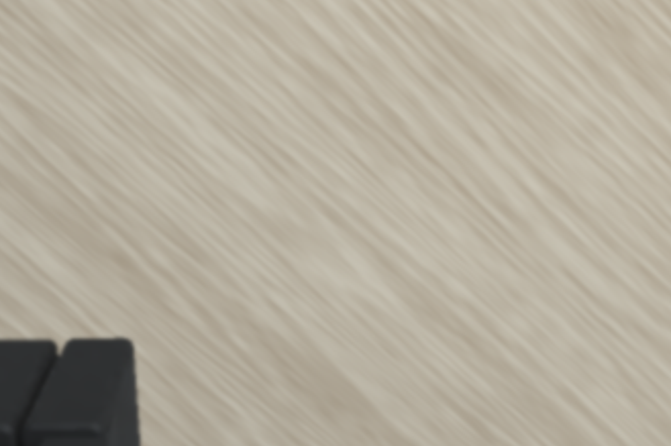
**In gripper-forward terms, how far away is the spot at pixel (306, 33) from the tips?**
17.5 cm

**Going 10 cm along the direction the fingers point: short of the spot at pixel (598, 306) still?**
Yes

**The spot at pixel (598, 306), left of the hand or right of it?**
Right

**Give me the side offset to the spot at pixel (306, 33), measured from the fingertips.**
Right 3.0 cm

